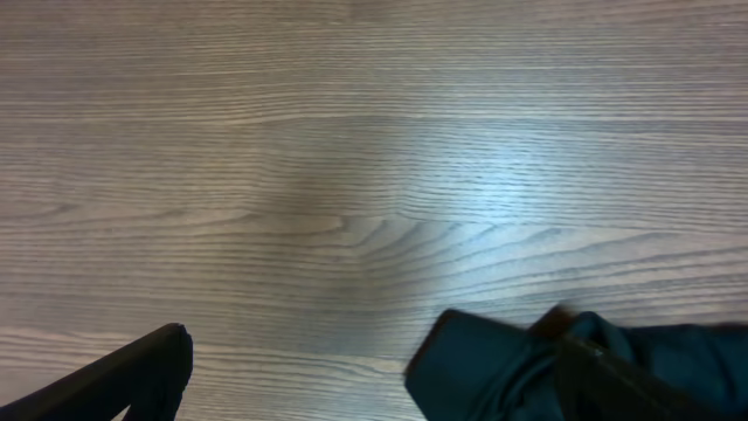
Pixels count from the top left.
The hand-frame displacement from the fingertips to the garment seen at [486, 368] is 9.0 centimeters right, 17.5 centimeters down and 14.6 centimeters forward.
